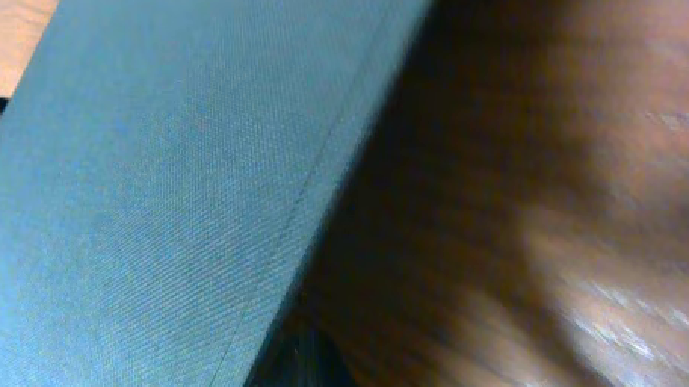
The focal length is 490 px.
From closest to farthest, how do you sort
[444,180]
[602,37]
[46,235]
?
[602,37], [444,180], [46,235]

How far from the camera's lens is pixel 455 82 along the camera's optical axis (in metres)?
0.12

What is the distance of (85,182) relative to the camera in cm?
13.8

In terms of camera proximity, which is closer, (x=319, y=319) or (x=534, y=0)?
(x=534, y=0)

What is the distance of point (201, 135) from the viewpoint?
0.12 meters

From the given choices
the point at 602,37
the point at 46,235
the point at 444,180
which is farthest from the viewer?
the point at 46,235

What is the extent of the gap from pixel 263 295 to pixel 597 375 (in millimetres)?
63

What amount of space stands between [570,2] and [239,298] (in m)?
0.09

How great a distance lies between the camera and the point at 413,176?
0.12 metres

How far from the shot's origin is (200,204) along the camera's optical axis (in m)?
0.11

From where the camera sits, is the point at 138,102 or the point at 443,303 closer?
the point at 443,303

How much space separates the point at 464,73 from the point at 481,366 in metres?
0.07

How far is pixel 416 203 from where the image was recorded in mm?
123

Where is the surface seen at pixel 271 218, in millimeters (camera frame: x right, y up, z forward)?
(-14, -5, 95)

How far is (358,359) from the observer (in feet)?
0.43

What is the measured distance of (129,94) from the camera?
0.460 ft

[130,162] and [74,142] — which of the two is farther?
[74,142]

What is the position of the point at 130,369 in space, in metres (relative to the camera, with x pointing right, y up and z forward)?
(-0.047, -0.039, 0.104)

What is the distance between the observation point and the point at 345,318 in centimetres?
13.5

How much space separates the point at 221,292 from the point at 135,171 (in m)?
0.05

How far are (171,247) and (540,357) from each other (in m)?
0.08

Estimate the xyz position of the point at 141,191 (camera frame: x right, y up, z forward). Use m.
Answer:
(-0.052, 0.001, 0.121)

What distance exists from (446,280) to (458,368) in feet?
0.06
